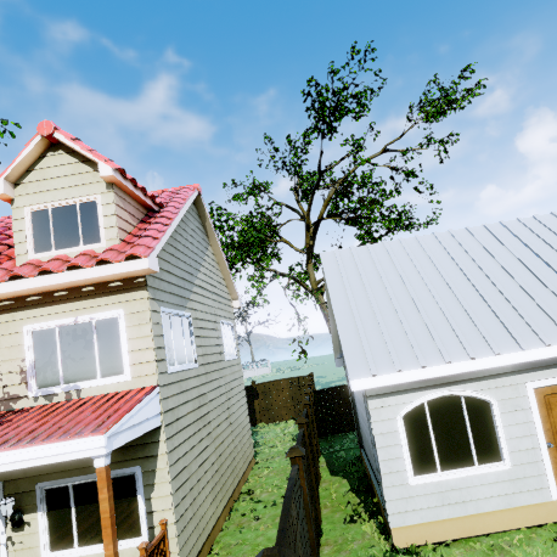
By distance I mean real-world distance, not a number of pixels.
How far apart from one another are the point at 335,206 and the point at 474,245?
17376mm

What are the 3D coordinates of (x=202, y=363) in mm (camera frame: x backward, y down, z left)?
(-10577, 2297, 1999)

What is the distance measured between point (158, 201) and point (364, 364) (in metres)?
6.55

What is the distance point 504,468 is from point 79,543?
8.15 meters

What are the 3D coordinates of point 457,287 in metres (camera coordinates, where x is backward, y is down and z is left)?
(-8.79, 0.23, -4.22)

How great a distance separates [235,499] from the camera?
1134 centimetres

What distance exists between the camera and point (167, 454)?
7.45 m

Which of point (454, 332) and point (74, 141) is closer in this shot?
point (454, 332)

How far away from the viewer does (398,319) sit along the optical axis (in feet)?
27.3

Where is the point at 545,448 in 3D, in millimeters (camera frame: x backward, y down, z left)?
(-7026, 3305, -5194)

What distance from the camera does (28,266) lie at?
7.98 metres

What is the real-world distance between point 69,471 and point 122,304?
3.26 m

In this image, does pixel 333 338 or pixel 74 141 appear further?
pixel 333 338

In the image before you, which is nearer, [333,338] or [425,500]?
[425,500]

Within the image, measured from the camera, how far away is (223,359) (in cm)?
1280

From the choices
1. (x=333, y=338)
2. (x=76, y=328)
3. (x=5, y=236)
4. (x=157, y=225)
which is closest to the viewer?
(x=76, y=328)

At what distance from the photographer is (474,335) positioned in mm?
7495

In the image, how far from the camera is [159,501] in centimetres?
730

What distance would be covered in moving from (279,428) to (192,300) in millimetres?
11686

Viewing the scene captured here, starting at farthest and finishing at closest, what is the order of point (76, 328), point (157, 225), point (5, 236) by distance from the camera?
point (5, 236)
point (157, 225)
point (76, 328)

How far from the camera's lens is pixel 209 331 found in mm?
11885

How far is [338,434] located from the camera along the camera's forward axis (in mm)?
16696

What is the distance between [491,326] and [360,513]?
533 centimetres
